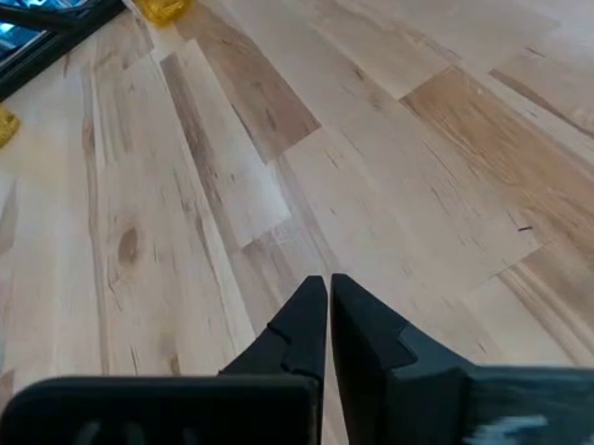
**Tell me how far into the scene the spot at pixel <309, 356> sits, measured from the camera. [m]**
It's roughly 0.063 m from the lens.

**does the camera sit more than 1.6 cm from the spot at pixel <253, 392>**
yes

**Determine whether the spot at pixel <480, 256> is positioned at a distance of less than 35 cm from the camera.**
yes

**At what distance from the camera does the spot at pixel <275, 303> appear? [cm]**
That's 19.9 cm.

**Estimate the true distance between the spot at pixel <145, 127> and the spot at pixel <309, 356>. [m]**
It's about 0.333 m.

